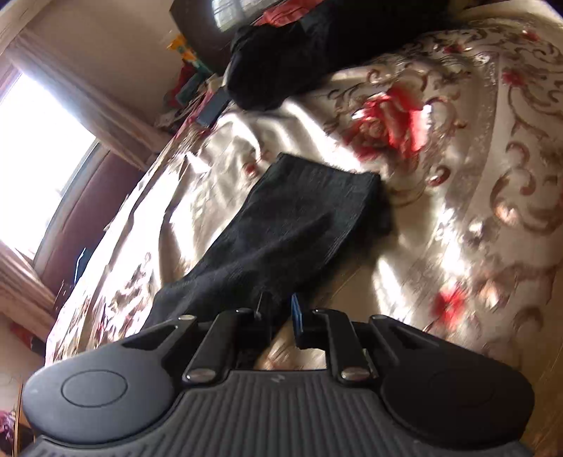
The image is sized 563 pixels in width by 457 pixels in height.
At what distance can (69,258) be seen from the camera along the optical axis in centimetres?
175.6

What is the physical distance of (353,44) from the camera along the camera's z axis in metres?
0.251

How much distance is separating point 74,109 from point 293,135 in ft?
7.339

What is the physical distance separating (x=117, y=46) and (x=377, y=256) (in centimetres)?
242.5

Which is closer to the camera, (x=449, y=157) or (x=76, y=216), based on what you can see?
(x=449, y=157)

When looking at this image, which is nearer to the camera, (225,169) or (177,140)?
(225,169)

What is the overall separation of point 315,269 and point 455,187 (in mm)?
114

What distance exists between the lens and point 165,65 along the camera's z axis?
5.426 ft

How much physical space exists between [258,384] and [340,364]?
0.070 ft

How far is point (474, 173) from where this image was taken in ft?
0.431

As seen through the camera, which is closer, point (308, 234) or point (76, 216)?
point (308, 234)

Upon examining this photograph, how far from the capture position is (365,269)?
0.563ft

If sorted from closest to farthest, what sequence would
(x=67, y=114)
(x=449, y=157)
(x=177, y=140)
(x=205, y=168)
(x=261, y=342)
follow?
(x=261, y=342)
(x=449, y=157)
(x=205, y=168)
(x=177, y=140)
(x=67, y=114)

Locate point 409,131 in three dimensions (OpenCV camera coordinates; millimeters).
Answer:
(111, -91, 190)

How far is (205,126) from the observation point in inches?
29.87

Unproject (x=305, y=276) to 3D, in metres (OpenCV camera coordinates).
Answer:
(0.020, 0.027, 0.188)

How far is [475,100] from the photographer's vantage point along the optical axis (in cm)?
14.1

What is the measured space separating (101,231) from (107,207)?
0.690ft

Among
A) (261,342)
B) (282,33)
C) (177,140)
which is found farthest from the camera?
(177,140)

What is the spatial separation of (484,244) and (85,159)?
255.3cm

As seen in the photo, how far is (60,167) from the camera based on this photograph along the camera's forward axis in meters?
1.777

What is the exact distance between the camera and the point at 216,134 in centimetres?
53.1

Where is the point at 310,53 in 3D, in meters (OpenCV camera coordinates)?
(0.043, -0.239, 0.276)
